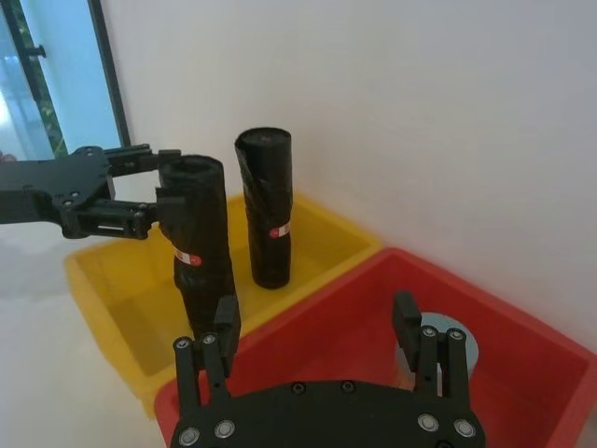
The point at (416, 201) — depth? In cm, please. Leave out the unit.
32.8
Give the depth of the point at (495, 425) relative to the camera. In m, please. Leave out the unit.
0.259
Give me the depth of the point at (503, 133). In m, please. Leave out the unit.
0.258
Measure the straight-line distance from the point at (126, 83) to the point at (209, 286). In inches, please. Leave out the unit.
22.4
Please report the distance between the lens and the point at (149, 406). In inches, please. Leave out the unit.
8.6
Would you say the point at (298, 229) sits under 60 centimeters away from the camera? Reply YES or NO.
YES.
